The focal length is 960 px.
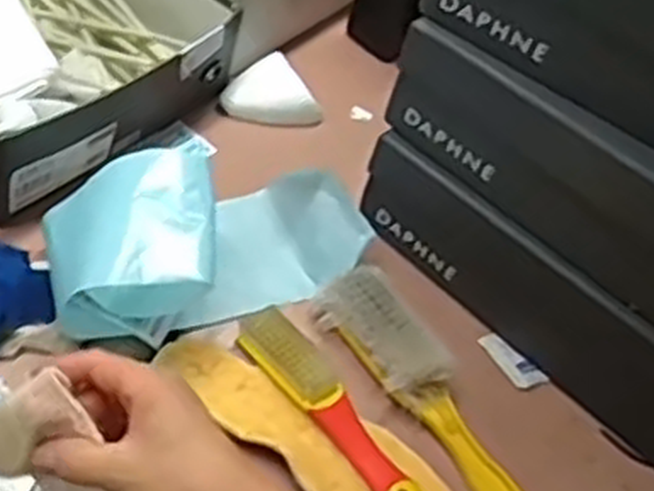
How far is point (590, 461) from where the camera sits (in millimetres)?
714

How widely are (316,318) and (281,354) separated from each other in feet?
0.177

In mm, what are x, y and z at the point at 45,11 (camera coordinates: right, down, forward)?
(-255, -215, 838)

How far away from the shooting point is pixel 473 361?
731 millimetres

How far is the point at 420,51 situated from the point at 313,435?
0.860ft

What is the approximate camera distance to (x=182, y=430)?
47.6 centimetres

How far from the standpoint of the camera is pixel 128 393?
1.622 ft

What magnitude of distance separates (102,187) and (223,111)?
0.702 feet

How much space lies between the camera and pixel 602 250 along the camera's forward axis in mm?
661

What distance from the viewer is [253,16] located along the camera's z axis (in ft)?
2.729

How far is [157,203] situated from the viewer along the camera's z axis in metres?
0.630

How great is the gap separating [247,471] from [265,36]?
47.9 cm

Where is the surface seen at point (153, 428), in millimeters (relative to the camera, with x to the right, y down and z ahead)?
(-86, 90, 478)

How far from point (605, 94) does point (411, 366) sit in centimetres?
21.1

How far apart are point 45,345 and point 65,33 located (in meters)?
0.315

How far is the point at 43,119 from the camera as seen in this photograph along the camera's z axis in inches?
26.45

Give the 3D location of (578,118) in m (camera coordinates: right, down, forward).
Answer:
(0.142, -0.079, 0.630)

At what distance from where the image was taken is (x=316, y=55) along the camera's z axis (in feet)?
2.875
